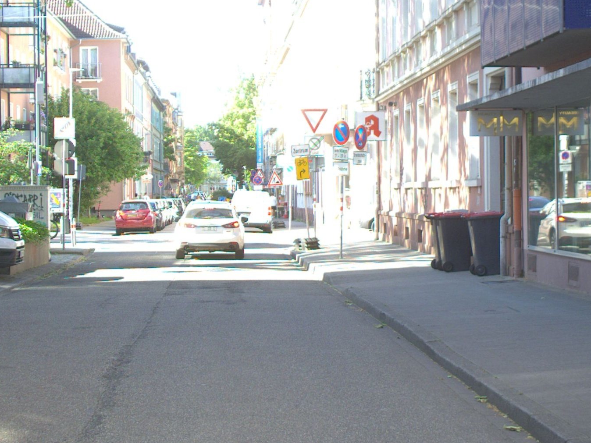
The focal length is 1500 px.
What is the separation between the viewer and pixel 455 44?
3259 cm

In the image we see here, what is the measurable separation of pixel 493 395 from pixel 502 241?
13762 mm

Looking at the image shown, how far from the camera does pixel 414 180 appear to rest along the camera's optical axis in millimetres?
40008

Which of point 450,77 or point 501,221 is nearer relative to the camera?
point 501,221

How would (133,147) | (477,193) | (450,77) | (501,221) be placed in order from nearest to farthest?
(501,221)
(477,193)
(450,77)
(133,147)

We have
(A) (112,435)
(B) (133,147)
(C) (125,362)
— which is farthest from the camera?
(B) (133,147)

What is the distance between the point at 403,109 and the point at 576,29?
25478 millimetres

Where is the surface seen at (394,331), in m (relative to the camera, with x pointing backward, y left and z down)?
(-17.53, -1.15, 1.28)

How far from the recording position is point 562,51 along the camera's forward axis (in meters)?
19.1

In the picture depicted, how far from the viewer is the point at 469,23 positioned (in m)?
30.2

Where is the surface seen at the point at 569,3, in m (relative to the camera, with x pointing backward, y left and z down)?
(-17.08, -3.10, -2.45)

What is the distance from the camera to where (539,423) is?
9841 millimetres

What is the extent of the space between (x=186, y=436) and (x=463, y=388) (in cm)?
325

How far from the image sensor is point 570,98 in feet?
65.0

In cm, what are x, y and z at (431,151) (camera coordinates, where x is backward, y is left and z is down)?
(-3651, -329, -169)

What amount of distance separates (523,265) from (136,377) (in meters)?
12.6

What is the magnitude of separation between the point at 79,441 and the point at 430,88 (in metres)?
27.7

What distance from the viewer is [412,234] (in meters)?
40.2

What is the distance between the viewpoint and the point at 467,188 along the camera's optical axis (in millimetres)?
30366

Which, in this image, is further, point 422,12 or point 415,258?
point 422,12

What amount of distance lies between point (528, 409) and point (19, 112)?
205ft

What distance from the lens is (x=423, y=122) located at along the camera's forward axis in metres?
38.9
